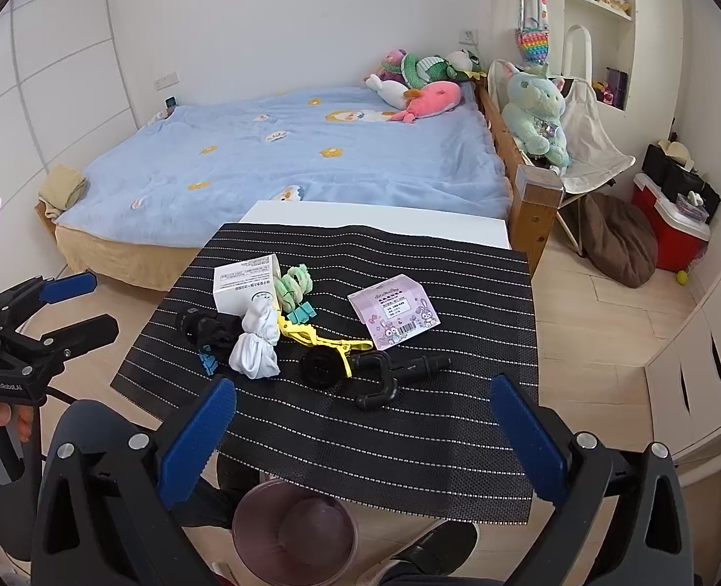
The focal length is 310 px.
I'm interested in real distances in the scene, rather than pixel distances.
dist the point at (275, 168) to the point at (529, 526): 107.8 cm
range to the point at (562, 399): 65.4 cm
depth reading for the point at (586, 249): 96.8 cm
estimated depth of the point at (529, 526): 45.8 cm
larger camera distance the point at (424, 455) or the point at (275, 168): the point at (275, 168)
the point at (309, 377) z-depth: 23.9 cm
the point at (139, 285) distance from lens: 87.4 cm
